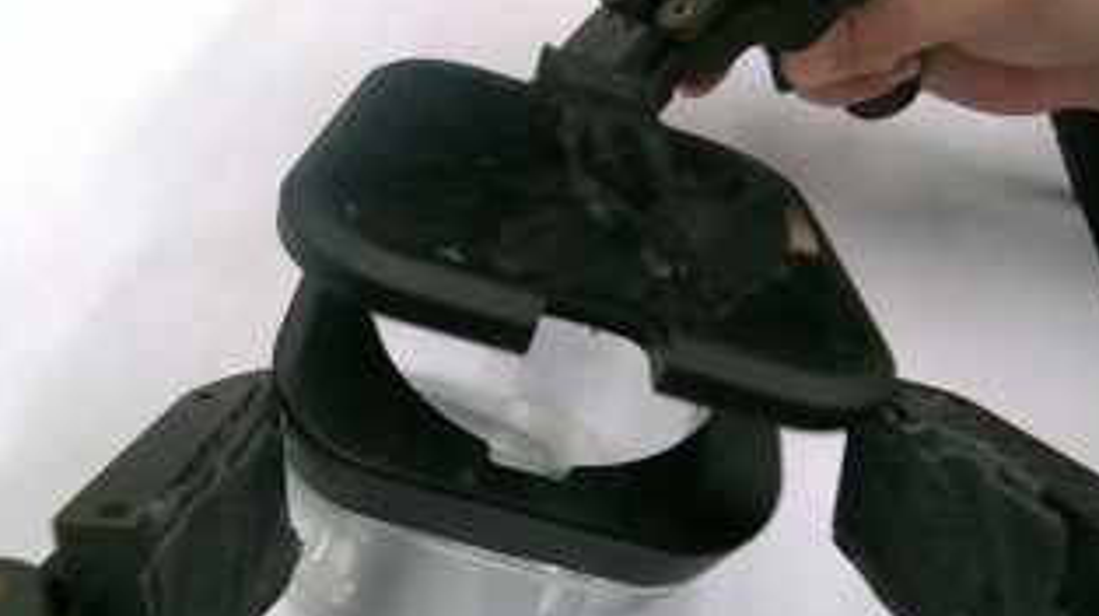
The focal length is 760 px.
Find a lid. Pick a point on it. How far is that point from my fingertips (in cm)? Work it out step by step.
Where the fingertips would meet: pixel (554, 419), depth ≈ 11.2 cm
Lid: pixel (495, 208), depth ≈ 8.6 cm
Forward = object depth - fingertip depth = 8.6 - 11.2 = -2.6 cm
Right of the fingertips ≈ -0.9 cm
Down from the fingertips ≈ -2.4 cm
Straight-line distance = √(forward² + right² + down²) = √((-2.6)² + (-0.9)² + (-2.4)²) = 3.7 cm
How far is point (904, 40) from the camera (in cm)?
18.7
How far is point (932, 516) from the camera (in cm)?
8.1
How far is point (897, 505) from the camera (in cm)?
8.5
